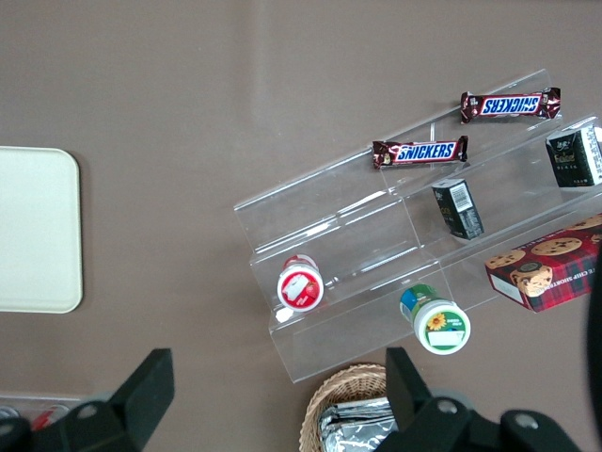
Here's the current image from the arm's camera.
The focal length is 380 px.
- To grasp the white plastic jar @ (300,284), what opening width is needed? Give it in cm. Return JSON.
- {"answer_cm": 4.8}
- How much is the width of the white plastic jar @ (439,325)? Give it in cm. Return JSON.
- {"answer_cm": 4.6}
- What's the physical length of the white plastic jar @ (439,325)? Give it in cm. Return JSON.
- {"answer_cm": 7.9}
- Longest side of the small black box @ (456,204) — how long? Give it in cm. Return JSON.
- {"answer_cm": 8.1}
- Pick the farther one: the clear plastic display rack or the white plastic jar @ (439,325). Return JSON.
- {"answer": "clear plastic display rack"}
